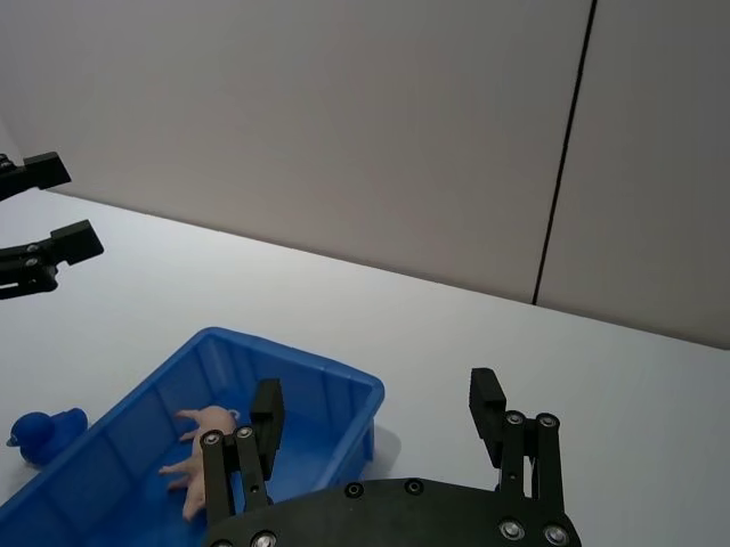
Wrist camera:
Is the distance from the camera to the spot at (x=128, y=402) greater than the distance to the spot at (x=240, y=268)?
Nope.
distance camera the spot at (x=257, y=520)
10.6 centimetres.
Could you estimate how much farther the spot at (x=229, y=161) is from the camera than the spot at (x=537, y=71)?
23.5 centimetres.
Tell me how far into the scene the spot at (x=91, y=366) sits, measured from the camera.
47.8 centimetres.
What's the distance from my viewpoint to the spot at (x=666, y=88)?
35.7 centimetres.
